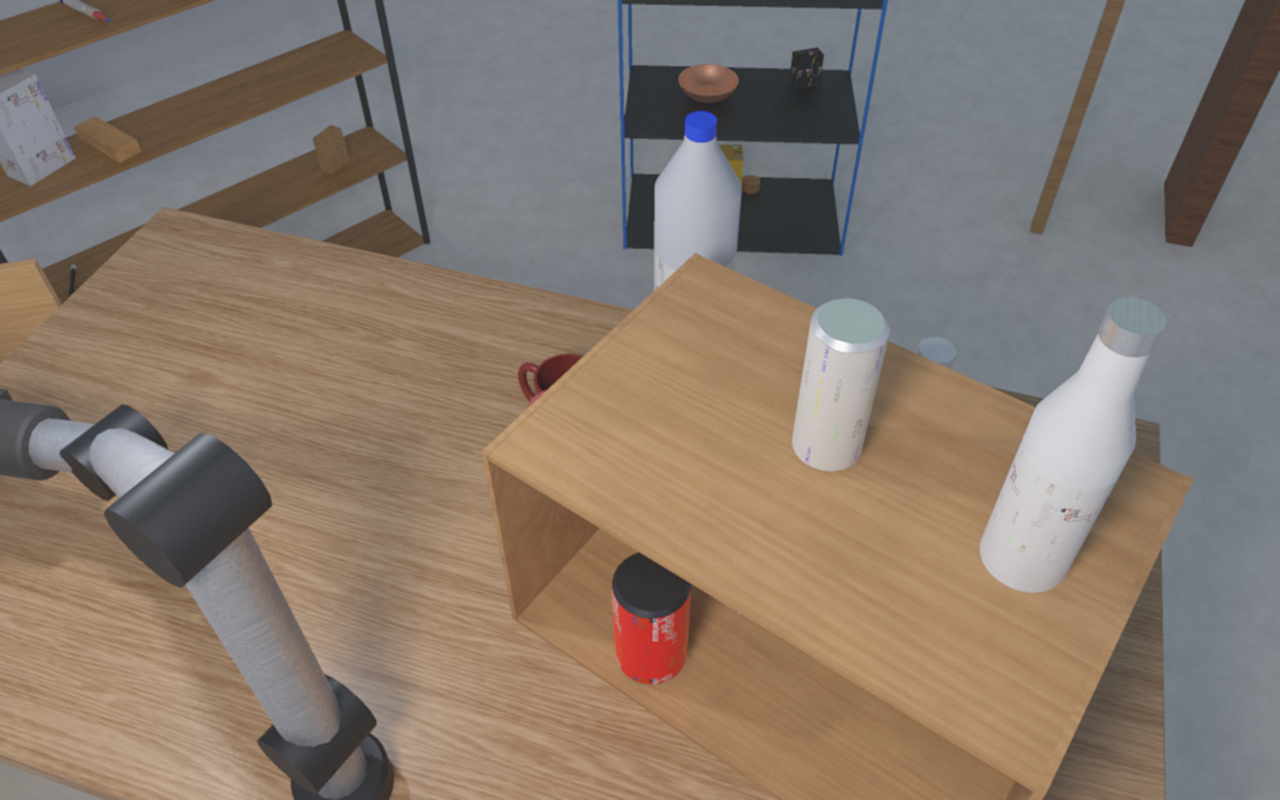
- camera to the can at (839, 383) distance pls
(Unit: centimeters) Roughly is fine.
- 71 centimeters
- Compute the depth of the bottle at (1071, 455) in camera coordinates. (Unit: centimeters) Roughly is fine.
- 61 centimeters
- Depth order question: does the spot at pixel (599, 330) come after the spot at pixel (619, 614) going away from the camera? Write 1 for yes and 0 for no.
- 1
- What's the z-distance of the spot at pixel (712, 455) from the camera, in centimeters? Roughly is fine.
- 80 centimeters
- whether the spot at pixel (147, 239) is farther from the viewer than the spot at pixel (99, 51)
Write 1 for yes and 0 for no.
- 0
- Please determine how far apart the bottle at (1071, 455) and the can at (839, 383) are. (Unit: centimeters) Roughly is fine.
- 16 centimeters
